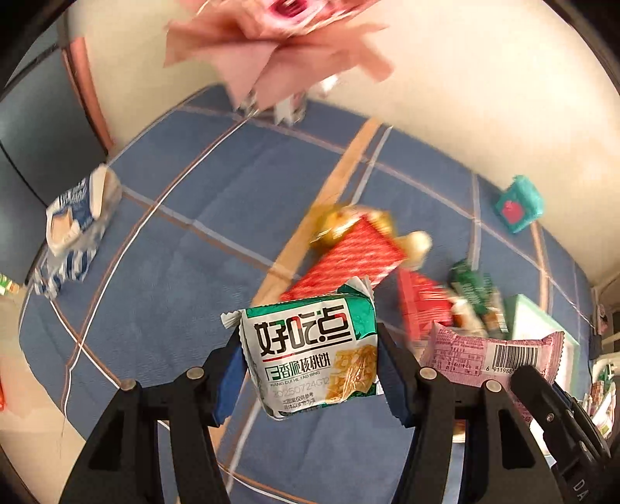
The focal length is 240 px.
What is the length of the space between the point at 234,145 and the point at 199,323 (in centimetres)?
27.8

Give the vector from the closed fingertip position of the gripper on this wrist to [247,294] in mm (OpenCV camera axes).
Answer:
(-65, -5, 112)

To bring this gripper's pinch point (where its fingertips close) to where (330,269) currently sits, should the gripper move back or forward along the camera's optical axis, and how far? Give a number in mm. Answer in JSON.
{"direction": "forward", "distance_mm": 109}

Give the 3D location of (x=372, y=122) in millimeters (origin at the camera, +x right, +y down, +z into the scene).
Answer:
(130, -294, 410)

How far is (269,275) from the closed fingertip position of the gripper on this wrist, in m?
0.13

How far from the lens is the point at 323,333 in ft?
0.32

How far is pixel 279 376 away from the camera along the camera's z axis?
0.305ft

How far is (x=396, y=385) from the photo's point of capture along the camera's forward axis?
7.5cm

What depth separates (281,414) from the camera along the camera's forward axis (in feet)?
0.30

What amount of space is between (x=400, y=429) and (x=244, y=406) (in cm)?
16.7

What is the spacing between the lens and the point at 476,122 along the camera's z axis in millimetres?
333

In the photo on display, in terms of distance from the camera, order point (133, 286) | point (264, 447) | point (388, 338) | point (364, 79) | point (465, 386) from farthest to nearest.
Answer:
point (364, 79), point (133, 286), point (264, 447), point (388, 338), point (465, 386)

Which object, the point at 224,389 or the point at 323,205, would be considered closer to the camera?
the point at 224,389

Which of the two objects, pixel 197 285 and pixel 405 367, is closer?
pixel 405 367

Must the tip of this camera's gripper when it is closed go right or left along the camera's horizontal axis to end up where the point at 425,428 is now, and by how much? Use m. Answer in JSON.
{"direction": "right", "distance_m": 0.032}

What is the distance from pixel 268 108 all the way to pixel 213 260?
1.036 ft

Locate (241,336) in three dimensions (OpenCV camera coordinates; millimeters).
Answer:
(-29, 30, 95)

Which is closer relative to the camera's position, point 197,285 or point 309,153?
point 197,285

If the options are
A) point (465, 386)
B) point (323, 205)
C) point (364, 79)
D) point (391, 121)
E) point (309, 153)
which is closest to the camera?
point (465, 386)

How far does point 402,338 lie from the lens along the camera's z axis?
9.52 inches

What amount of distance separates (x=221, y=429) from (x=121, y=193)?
0.35 meters

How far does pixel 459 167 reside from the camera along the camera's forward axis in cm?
39.2

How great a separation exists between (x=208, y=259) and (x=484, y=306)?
0.33 m

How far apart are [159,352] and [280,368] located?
0.621 feet

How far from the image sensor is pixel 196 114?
371 millimetres

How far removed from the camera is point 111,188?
25.0cm

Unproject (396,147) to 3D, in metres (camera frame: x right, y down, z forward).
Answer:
(0.162, -0.220, 0.380)
